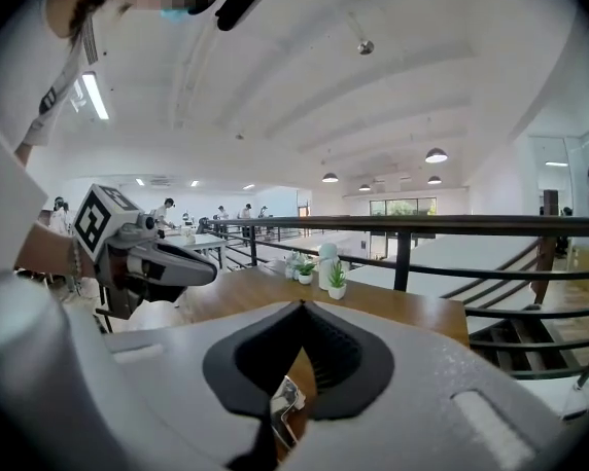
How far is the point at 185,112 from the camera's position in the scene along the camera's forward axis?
253.0 centimetres

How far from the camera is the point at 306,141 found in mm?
4340

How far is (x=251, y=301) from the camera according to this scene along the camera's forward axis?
0.544 meters

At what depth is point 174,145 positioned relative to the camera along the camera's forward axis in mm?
3088

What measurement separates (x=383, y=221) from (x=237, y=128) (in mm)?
4493

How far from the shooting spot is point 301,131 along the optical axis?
12.654 ft

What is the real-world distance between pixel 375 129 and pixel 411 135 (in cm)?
107.7

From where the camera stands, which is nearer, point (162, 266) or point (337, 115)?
point (162, 266)

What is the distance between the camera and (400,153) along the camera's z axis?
13.601ft

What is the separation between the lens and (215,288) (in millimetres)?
650

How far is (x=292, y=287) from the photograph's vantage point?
0.650m

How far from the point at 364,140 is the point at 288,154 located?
95.17 inches

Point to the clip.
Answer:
(284, 400)

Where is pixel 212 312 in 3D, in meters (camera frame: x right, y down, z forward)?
(-0.276, 0.258, 0.471)

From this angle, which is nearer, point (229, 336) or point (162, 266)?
point (229, 336)

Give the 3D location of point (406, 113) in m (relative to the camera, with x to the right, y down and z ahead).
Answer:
(2.589, -2.845, 2.533)

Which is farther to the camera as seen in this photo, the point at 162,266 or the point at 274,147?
the point at 274,147

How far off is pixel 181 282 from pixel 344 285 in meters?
0.499
